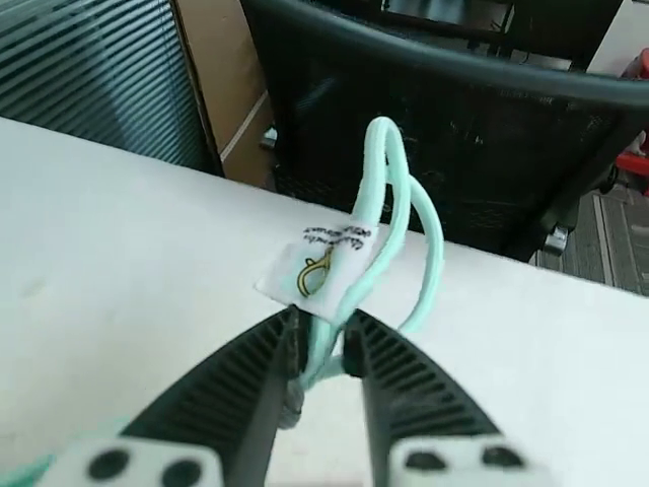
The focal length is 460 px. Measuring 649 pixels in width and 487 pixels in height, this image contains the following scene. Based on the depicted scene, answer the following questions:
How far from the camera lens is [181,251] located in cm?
48.8

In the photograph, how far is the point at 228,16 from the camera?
1.29 meters

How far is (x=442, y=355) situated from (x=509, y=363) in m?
0.07

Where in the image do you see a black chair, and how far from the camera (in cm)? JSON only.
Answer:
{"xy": [456, 113], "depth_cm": 53.0}

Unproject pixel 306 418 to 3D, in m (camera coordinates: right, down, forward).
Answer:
(-0.023, 0.144, 0.378)

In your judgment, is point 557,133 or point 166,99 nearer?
point 557,133

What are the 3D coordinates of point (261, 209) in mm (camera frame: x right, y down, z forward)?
(-87, -41, 542)

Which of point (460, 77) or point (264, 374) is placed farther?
point (460, 77)

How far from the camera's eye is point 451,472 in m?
0.07

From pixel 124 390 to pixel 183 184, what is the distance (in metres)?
0.27

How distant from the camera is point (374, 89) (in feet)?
1.77

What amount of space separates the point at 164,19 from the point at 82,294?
1.01 m

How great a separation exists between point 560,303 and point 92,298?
1.566ft

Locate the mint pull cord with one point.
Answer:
(398, 193)

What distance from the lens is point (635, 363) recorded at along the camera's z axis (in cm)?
45.1

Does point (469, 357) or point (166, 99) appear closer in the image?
point (469, 357)

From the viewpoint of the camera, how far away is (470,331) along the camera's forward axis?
1.503ft

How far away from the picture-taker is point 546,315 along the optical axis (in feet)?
1.58

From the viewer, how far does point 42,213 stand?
0.51m
